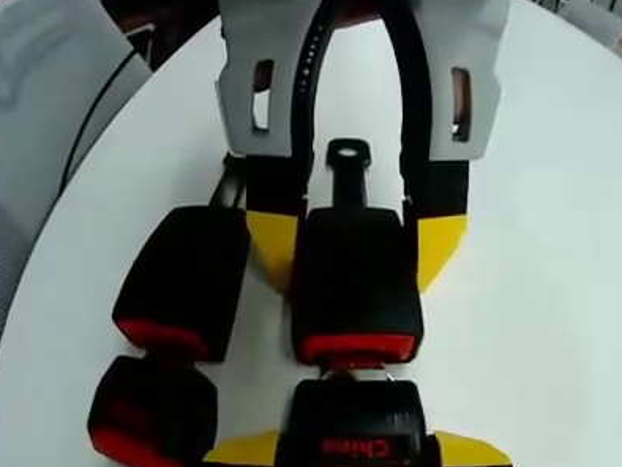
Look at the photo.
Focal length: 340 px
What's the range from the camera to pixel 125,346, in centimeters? 15.3 cm
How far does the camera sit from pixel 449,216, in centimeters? 13.1 cm
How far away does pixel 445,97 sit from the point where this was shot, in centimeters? 10.7 cm
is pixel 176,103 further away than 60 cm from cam No
